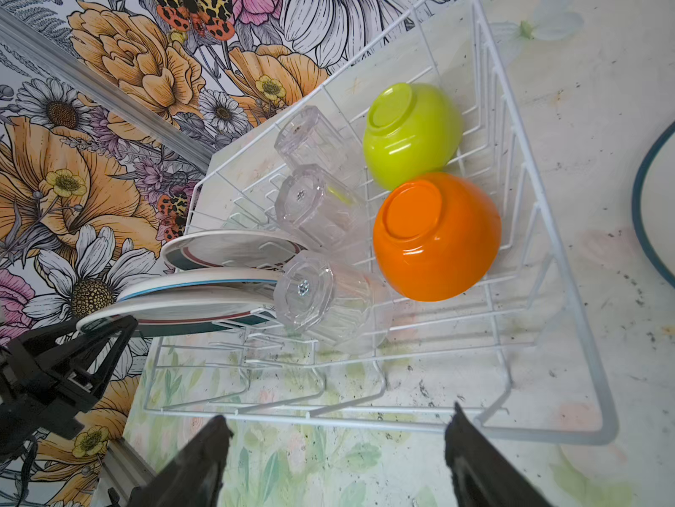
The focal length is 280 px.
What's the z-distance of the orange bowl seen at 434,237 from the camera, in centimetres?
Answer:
22.3 cm
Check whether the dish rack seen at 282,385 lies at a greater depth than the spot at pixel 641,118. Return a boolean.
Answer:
True
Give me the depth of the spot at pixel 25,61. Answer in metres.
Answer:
0.609 m
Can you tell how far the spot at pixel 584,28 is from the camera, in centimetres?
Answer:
28.6 cm
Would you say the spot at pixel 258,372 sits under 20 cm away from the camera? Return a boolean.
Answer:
False
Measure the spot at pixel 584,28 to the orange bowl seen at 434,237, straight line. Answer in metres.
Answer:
0.258 m
